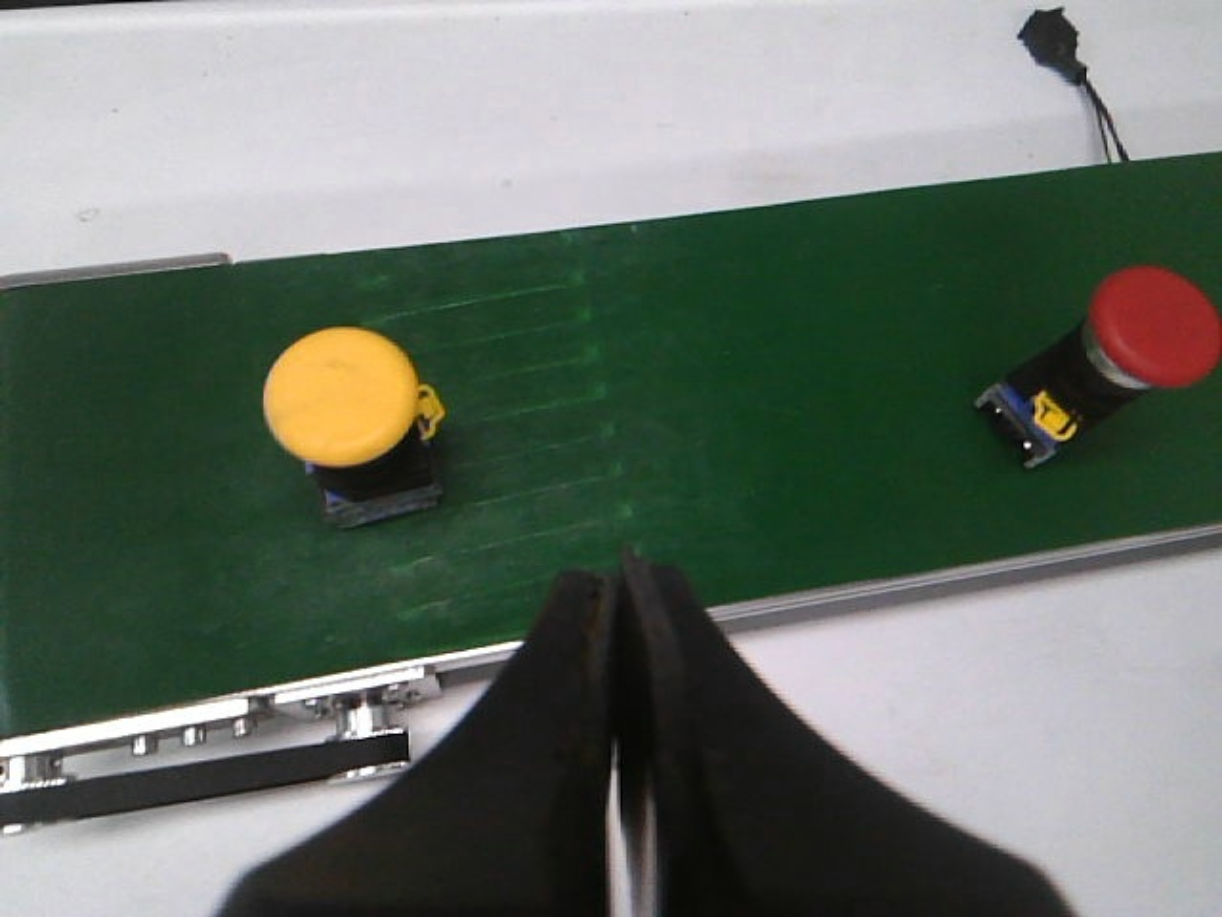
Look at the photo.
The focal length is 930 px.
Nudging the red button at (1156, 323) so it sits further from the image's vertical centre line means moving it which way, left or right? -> right
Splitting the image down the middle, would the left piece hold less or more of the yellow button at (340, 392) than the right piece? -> more
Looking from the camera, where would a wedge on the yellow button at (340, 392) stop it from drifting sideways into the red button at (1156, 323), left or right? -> right
